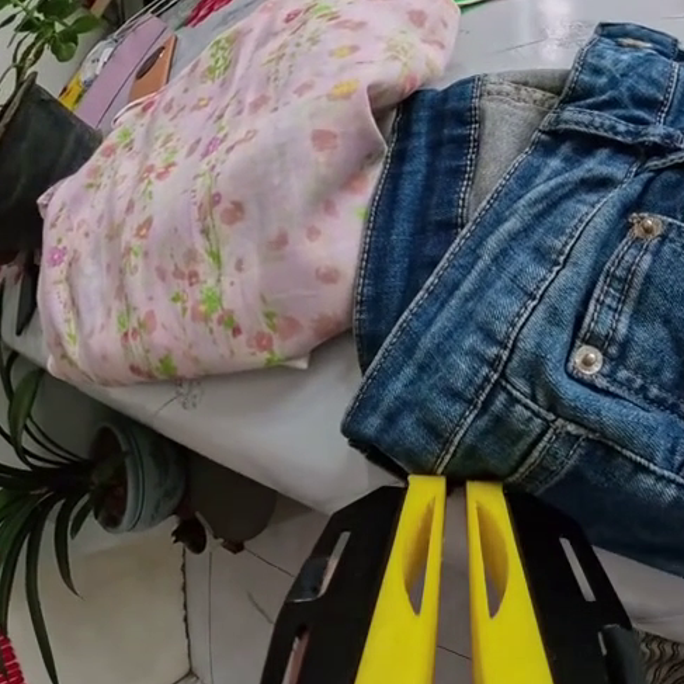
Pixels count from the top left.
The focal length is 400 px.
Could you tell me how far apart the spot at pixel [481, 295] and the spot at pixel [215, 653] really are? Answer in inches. 89.4 inches
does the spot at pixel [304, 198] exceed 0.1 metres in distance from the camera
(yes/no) yes
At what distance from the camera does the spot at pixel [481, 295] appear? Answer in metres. 0.164 metres
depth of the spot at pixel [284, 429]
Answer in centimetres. 27.4 centimetres
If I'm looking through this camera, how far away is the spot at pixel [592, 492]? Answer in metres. 0.124 metres
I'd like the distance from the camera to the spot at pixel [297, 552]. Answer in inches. 51.3 inches
